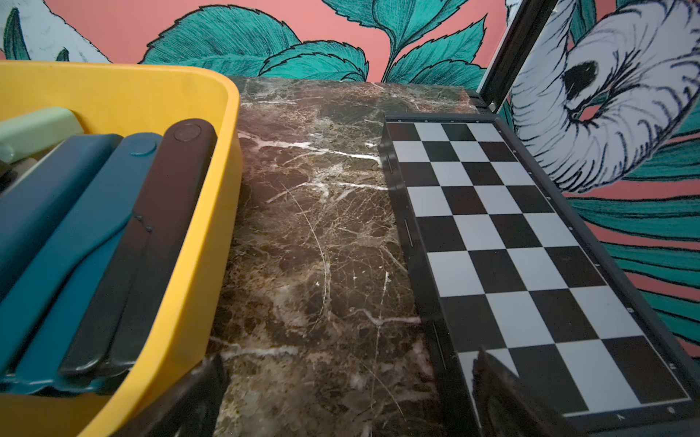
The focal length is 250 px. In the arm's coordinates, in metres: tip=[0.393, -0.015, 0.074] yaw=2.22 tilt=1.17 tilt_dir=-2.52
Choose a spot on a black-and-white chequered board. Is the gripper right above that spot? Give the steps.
Black-and-white chequered board: pixel (518, 283)
Where the gripper would land: (339, 392)
Error right in the picture ~ 0.106 m
Error up in the picture ~ 0.050 m
Picture right, in the arm's axes = (cos(yaw), sin(yaw)) = (cos(2.22), sin(2.22)) = (-0.605, 0.797)
Picture up, in the arm's axes = (-sin(yaw), cos(yaw)) = (-0.797, -0.605)
Move = error right * picture right + error up * picture up = 0.106 * (-0.605, 0.797) + 0.050 * (-0.797, -0.605) = (-0.104, 0.054) m
Target = tip + move = (0.393, -0.015) + (-0.104, 0.054) = (0.289, 0.039) m
Distance to move = sqrt((-0.104)**2 + 0.054**2) = 0.117 m
Lined up (within 0.02 m)? 0.117 >= 0.02, so no
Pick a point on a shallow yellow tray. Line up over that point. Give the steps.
Shallow yellow tray: pixel (125, 101)
Where the gripper would land: (339, 392)
Error right in the picture ~ -0.190 m
Error up in the picture ~ 0.183 m
Picture right, in the arm's axes = (cos(yaw), sin(yaw)) = (cos(2.22), sin(2.22)) = (-0.605, 0.797)
Picture up, in the arm's axes = (-sin(yaw), cos(yaw)) = (-0.797, -0.605)
Move = error right * picture right + error up * picture up = -0.190 * (-0.605, 0.797) + 0.183 * (-0.797, -0.605) = (-0.031, -0.262) m
Target = tip + move = (0.393, -0.015) + (-0.031, -0.262) = (0.362, -0.277) m
Distance to move = sqrt((-0.031)**2 + (-0.262)**2) = 0.264 m
Lined up already (within 0.02 m)? 0.264 >= 0.02, so no
